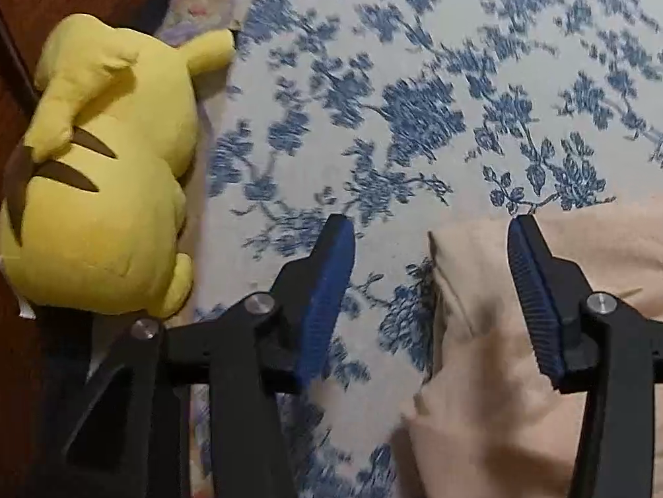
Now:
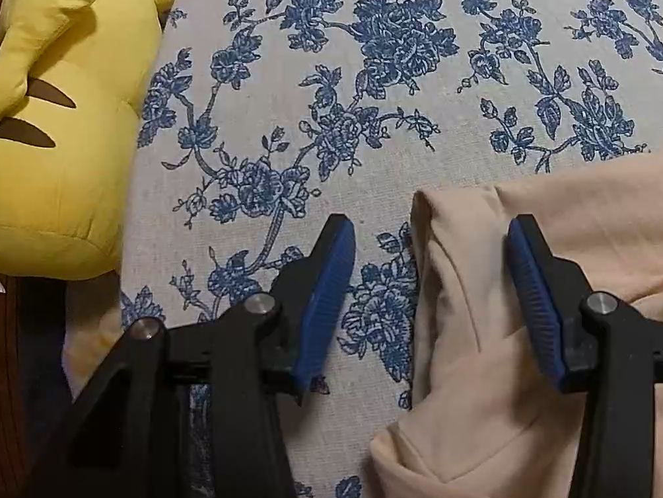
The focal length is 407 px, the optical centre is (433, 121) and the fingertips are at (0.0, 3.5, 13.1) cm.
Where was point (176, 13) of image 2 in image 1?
[232, 88]
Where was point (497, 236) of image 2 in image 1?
[487, 263]
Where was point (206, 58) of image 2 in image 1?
[263, 129]
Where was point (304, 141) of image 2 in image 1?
[348, 197]
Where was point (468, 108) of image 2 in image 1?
[473, 173]
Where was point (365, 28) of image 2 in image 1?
[392, 111]
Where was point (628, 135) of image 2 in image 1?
[600, 190]
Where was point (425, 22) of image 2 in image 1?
[439, 106]
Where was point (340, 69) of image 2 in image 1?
[374, 142]
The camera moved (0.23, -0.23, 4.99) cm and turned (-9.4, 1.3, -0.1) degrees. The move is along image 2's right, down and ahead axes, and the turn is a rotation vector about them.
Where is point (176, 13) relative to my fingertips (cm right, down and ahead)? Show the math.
Match in image 1: (232, 88)
Lens distortion: too large to triangulate
Depth by eye ~ 18.4 cm
Right of the camera ~ -14.0 cm
Down from the camera ~ -5.9 cm
From the fingertips = (right, down, depth) - fingertips = (-14.0, -5.9, 18.4) - (0.0, 3.5, 13.1) = (-14.0, -9.4, 5.3) cm
Between the fingers? no
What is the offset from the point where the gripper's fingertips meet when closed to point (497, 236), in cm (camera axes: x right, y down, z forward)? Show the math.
Match in image 1: (487, 263)
Lens distortion: too large to triangulate
Depth by eye ~ 11.7 cm
Right of the camera = (x - centre x) * depth / focal length = (497 - 433) * 11.7 / 407 = 1.8 cm
Down from the camera = (y - centre y) * depth / focal length = (236 - 121) * 11.7 / 407 = 3.3 cm
From the fingertips = (right, down, depth) - fingertips = (1.8, 3.3, 11.7) - (0.0, 3.5, 13.1) = (1.8, -0.2, -1.4) cm
Between the fingers? yes
